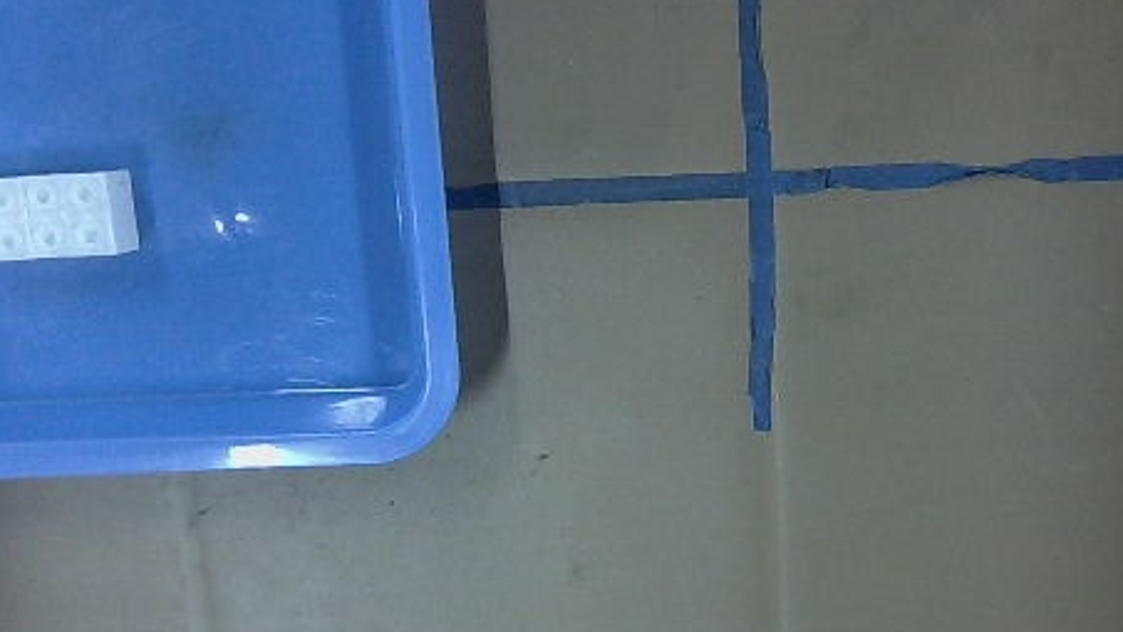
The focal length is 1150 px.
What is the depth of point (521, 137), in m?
0.46
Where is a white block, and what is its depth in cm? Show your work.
Pixel: (58, 216)
Edge pixels: (38, 177), (43, 259)
Apparent span = sqrt((43 - 38)^2 + (259 - 177)^2) = 82 px
True span ≈ 3.2 cm
Depth = focal length * true span / apparent span = 1150 * 3.2 / 82 = 44.9 cm
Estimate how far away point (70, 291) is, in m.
0.47
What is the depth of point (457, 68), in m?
0.45
